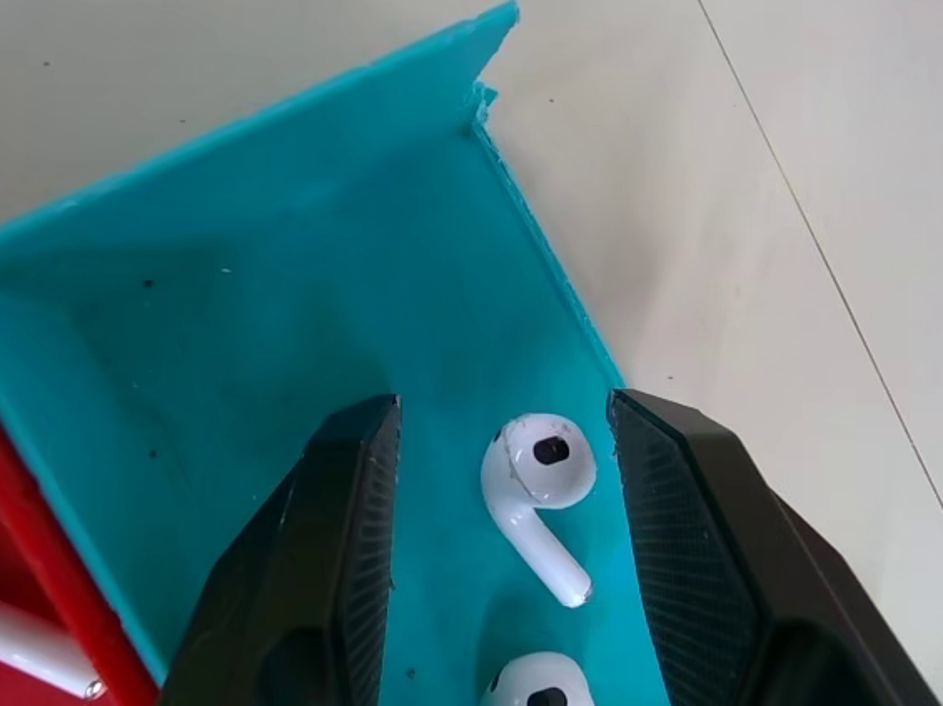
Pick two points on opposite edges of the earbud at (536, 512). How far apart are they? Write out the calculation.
Actual size ≈ 2.5 cm
Edge pixels: (535, 572), (540, 415)
Apparent size = √((540 - 535)² + (572 - 415)²) = 157 px
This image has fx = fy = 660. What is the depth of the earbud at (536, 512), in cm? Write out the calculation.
Depth = focal length × actual size / apparent size = 660 × 2.5 / 157 = 10.5 cm
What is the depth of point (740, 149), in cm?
13.4
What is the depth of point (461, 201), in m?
0.116
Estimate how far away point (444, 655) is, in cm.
11.3
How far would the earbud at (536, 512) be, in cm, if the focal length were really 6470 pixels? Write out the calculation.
Depth = focal length × actual size / apparent size = 6470 × 2.5 / 157 = 103.0 cm
